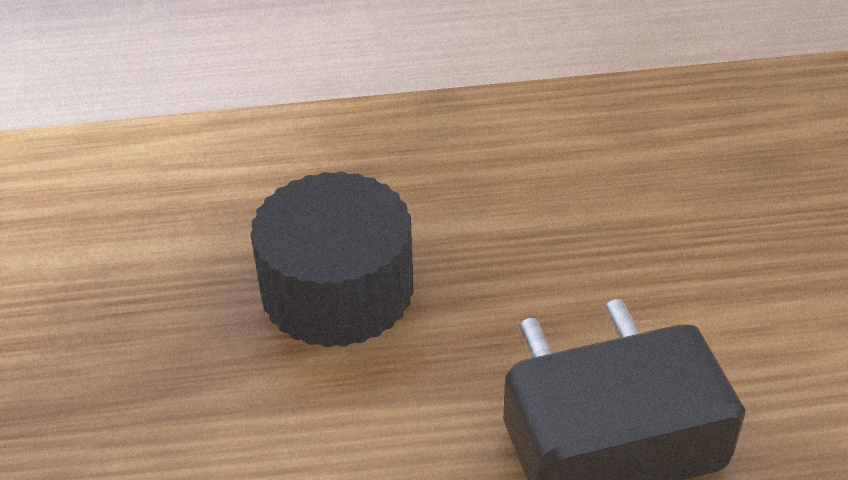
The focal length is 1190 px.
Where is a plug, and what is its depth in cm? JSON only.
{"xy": [621, 405], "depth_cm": 21.8}
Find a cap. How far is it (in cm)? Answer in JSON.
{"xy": [334, 258], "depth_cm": 24.8}
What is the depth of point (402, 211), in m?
0.26
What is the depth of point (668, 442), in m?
0.22
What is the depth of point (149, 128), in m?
0.31
